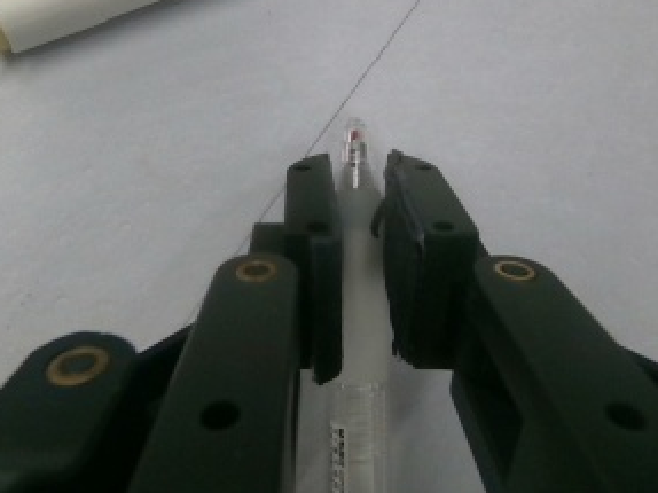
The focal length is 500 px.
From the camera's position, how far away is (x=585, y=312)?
0.072m

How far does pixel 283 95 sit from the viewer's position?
0.374 ft

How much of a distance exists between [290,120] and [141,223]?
0.041m

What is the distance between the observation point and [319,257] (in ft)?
0.267

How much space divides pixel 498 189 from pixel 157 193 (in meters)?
0.076

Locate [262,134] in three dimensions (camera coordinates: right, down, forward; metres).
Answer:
(-0.015, -0.026, 0.113)

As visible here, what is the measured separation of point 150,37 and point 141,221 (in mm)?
44

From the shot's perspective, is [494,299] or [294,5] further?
[294,5]

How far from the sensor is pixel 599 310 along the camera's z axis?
10.8cm

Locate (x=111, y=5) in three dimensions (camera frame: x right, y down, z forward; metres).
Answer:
(-0.049, -0.054, 0.110)

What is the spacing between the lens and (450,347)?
8.8cm

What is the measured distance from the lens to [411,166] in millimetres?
100

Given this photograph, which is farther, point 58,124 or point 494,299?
point 58,124

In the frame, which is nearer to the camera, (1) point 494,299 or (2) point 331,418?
(1) point 494,299

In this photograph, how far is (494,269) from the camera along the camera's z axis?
81 mm

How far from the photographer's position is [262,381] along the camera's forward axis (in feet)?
0.195

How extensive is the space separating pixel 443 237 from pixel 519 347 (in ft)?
0.073

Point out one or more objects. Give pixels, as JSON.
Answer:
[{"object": "clear pen", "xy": [358, 269]}]
